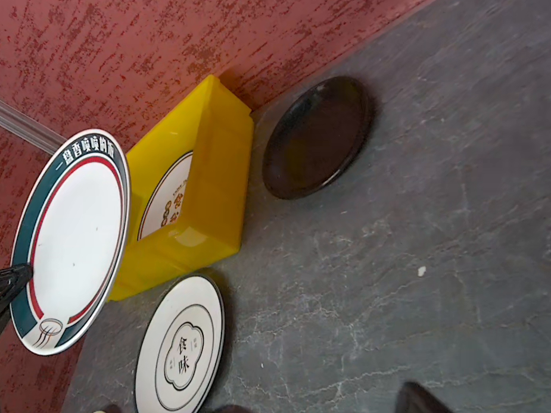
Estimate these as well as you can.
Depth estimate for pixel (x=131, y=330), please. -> 24.6 inches
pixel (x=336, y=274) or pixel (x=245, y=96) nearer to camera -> pixel (x=336, y=274)
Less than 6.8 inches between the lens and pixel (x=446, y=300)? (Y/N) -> N
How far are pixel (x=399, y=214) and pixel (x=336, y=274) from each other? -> 2.9 inches
